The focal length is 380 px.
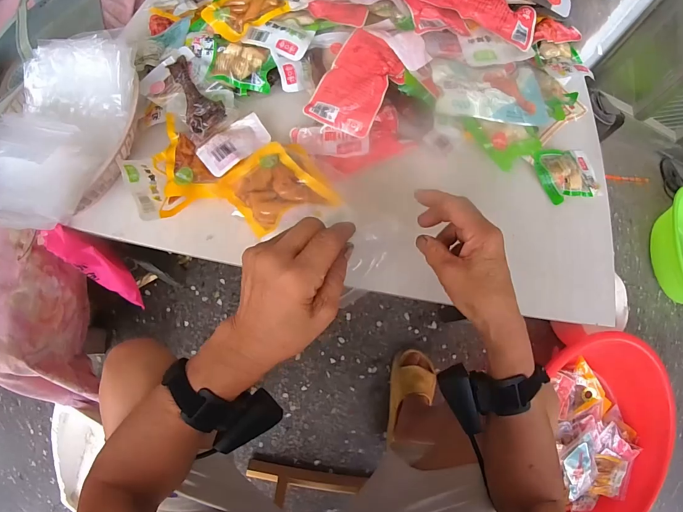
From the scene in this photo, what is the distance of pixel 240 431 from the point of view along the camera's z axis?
0.989 ft

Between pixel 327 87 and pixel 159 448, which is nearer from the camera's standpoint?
pixel 159 448

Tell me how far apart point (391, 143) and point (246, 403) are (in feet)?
1.03

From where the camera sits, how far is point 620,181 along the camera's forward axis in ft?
3.63

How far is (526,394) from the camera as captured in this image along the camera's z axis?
0.946 feet

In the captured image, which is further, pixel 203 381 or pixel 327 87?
pixel 327 87

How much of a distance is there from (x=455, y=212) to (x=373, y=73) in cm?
19.6

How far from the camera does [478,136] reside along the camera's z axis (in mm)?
418

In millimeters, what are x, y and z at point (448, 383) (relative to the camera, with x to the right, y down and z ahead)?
(100, 122, 335)

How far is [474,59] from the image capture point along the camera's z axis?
0.35 meters

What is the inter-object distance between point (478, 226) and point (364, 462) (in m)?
0.68

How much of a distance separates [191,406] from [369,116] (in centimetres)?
33.7

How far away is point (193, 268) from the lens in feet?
2.72

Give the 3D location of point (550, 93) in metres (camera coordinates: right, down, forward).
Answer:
(0.279, -0.218, 0.418)

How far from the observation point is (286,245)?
25.7cm

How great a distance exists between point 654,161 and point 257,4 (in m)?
1.61

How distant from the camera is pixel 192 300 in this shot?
81.6 cm

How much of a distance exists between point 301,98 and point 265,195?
15.1cm

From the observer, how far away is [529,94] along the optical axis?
399mm

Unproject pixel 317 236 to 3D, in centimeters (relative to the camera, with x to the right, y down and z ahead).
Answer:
(-1.7, -1.4, 26.7)
